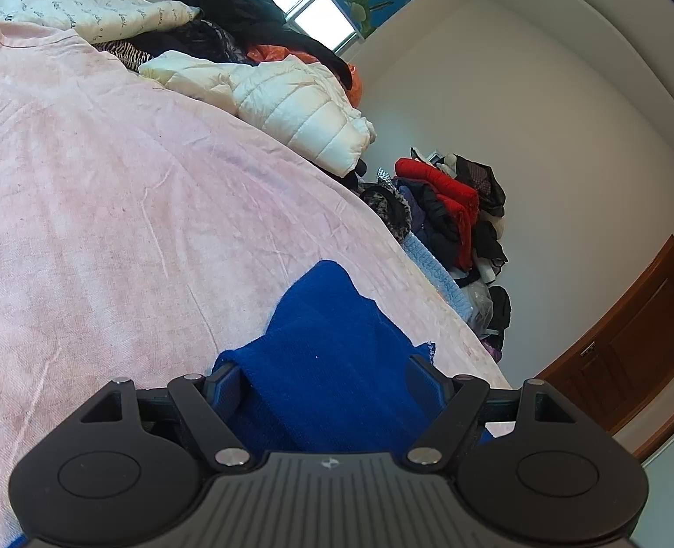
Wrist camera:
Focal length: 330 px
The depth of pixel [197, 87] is 45 centimetres.
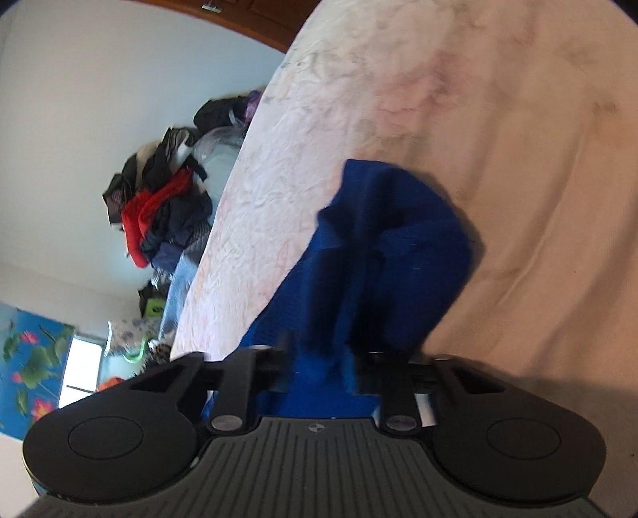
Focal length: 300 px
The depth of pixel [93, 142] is 158 centimetres.
